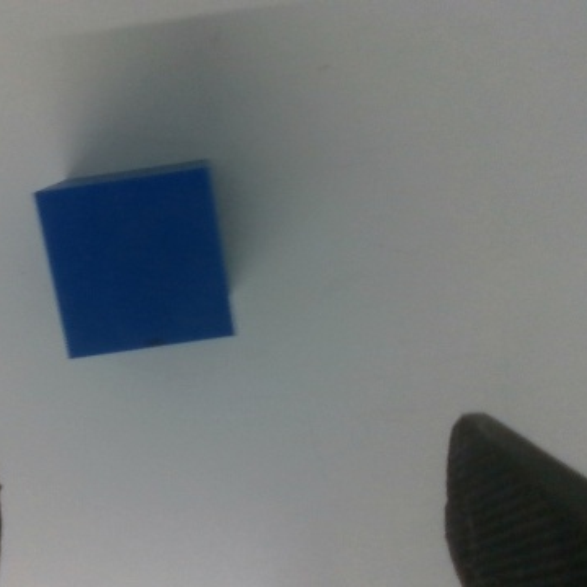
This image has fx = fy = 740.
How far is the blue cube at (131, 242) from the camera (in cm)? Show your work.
Physical size ≈ 4.9 cm
Opposite edges: (121, 173), (147, 346)
Size in pixels = √((147 − 121)² + (346 − 173)²) = 175 px
Distance from the camera = focal length × physical size / size in pixels = 740 × 4.9 / 175 = 20.7 cm
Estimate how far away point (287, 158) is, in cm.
25.1
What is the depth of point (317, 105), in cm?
24.7
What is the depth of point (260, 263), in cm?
25.8
